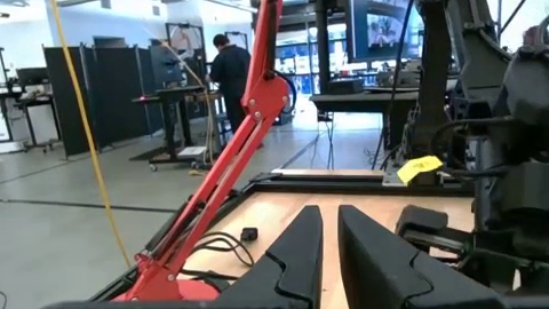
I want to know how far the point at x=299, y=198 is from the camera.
Estimated at 75.9 cm.
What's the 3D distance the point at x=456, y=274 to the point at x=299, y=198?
Roughly 70.1 cm in a straight line.
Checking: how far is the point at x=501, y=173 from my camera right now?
It's 27.6 cm away.
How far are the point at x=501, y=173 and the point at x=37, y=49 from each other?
Somewhere around 651.3 cm.
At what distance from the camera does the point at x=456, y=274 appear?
I'd say 6.2 cm.
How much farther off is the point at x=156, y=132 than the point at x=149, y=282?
by 551.7 cm
